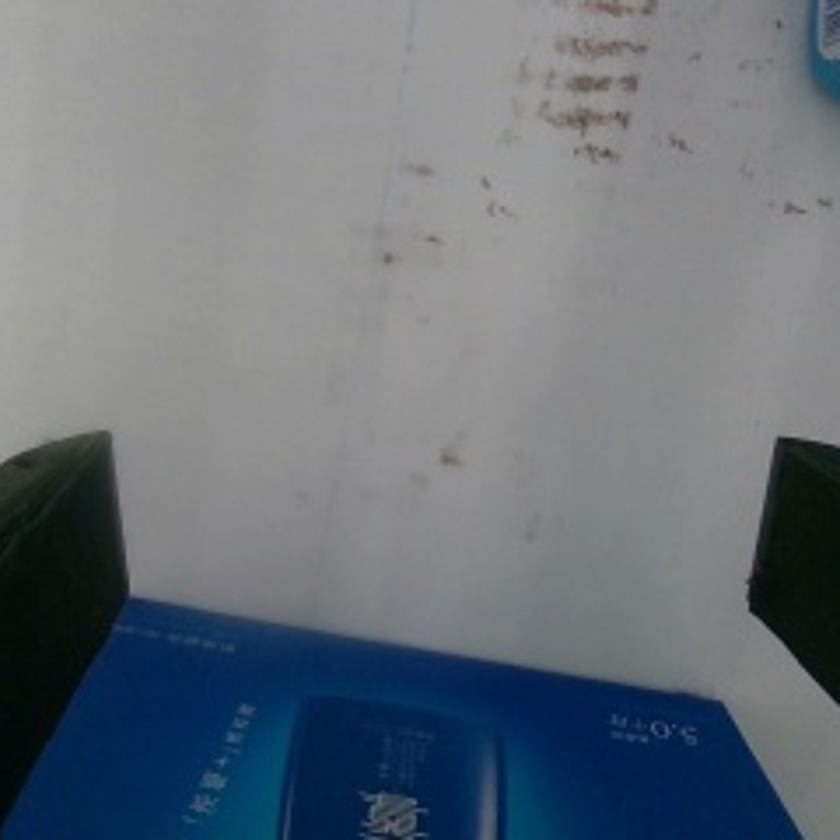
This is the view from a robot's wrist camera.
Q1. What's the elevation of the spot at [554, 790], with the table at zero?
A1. 7.3 cm.

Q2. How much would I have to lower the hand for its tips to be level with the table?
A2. 16.4 cm.

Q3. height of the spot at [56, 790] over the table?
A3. 10.9 cm.

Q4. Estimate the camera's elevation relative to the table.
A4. 27.4 cm.

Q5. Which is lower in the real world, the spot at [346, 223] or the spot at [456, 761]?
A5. The spot at [346, 223].

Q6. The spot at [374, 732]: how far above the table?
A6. 6.3 cm.

